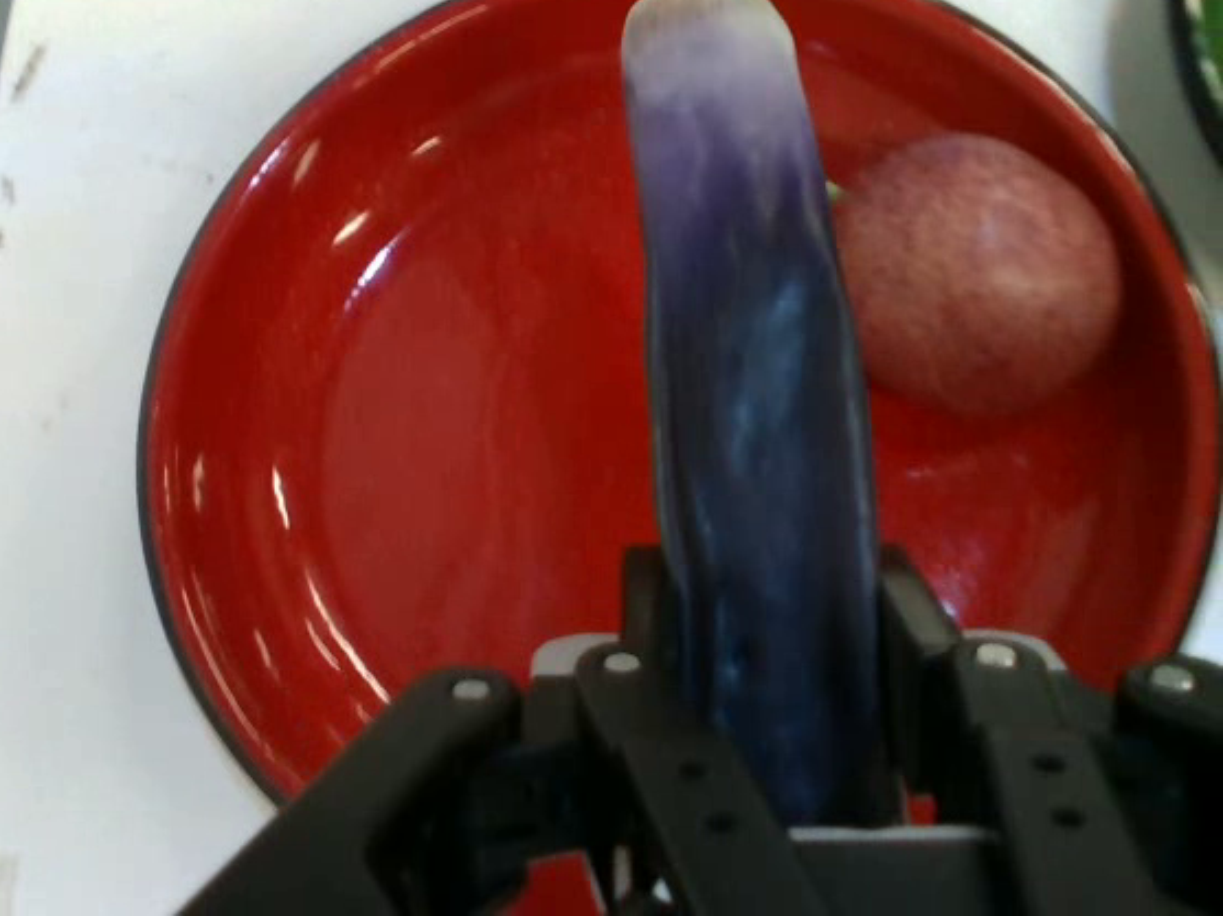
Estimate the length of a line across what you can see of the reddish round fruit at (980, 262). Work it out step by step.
True size: about 6.3 cm
Endpoints: (946, 134), (1019, 408)
Size in pixels = sqrt((1019 - 946)^2 + (408 - 134)^2) = 284 px
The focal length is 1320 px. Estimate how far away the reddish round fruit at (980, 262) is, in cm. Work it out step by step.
Depth = focal length * true size / size in pixels = 1320 * 6.3 / 284 = 29.3 cm
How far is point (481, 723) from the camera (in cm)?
13.0
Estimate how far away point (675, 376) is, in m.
0.16
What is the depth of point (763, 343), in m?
0.16
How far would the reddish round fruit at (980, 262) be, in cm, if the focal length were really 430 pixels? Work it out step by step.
Depth = focal length * true size / size in pixels = 430 * 6.3 / 284 = 9.5 cm
